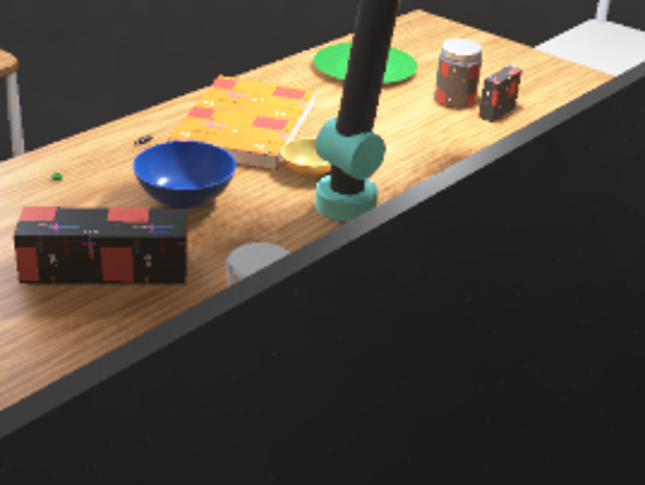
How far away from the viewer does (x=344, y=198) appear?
1380 millimetres

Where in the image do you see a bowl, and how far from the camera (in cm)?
(185, 171), 146.0 cm

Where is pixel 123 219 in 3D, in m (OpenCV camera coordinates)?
(-0.242, -0.028, 1.236)

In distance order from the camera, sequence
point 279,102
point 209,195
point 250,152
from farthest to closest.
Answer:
1. point 279,102
2. point 250,152
3. point 209,195

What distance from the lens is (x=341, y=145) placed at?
1.345 metres

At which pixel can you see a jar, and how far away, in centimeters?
(459, 73), 168.2 centimeters

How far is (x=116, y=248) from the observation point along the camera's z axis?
121.2 centimetres

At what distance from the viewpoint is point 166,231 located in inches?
47.98

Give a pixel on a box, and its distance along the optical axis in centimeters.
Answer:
[101,246], 120.9 centimeters

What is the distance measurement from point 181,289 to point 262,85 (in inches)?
22.30

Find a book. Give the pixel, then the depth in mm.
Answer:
(248, 118), 1592 mm

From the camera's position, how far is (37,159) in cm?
149.5

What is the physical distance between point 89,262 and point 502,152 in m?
0.540

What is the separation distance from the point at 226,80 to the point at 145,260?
57.1 centimetres

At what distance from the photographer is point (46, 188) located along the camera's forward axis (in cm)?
142.6

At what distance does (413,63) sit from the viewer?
72.58 inches

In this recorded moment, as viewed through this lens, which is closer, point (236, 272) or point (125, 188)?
point (236, 272)

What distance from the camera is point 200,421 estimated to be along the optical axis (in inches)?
28.82

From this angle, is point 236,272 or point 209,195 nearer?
point 236,272

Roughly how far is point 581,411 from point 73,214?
28.81 inches

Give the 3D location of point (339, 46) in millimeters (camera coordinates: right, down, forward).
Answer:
(30, -363, 1895)
